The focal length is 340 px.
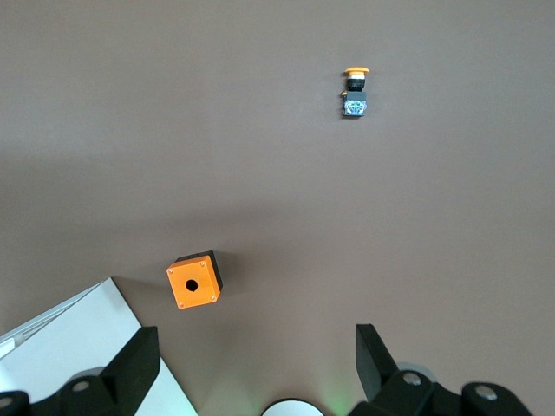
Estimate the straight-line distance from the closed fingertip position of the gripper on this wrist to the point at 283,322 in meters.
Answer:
0.521

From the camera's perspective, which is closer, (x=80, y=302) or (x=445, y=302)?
(x=80, y=302)

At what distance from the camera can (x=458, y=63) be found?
0.563 m

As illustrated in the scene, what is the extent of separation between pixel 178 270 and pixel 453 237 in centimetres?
50.1

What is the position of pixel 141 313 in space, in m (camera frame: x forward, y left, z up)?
(0.662, 0.273, -0.206)

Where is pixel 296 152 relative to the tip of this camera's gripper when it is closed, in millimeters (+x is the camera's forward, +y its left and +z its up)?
(435, -41, 160)

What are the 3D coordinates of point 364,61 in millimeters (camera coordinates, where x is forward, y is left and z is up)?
(568, -145, 251)

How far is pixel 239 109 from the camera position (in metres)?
0.589

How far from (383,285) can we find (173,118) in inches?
19.52

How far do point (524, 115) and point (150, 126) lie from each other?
2.149 feet

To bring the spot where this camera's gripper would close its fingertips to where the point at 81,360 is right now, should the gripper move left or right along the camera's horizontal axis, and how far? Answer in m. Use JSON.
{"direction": "left", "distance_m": 0.278}

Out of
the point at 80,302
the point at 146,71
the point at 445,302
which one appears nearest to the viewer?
the point at 80,302

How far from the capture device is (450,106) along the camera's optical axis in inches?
22.68

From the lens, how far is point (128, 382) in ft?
0.393

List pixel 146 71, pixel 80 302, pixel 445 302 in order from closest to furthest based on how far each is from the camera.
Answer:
pixel 80 302, pixel 146 71, pixel 445 302

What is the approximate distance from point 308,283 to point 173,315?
10.74 inches

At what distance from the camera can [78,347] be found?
19.30 inches

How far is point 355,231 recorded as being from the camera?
24.47 inches

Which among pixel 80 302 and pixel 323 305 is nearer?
pixel 80 302

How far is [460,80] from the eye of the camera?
568 mm

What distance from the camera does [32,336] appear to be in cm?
43.0

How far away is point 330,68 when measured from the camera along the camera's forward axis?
0.571m

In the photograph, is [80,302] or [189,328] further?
[189,328]

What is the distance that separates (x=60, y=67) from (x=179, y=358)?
59.1 cm

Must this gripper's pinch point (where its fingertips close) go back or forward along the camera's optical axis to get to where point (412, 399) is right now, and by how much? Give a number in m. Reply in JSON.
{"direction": "back", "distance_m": 0.069}

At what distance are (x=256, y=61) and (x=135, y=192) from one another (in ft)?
1.053

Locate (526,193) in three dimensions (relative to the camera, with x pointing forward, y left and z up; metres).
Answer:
(0.599, -0.446, 0.028)
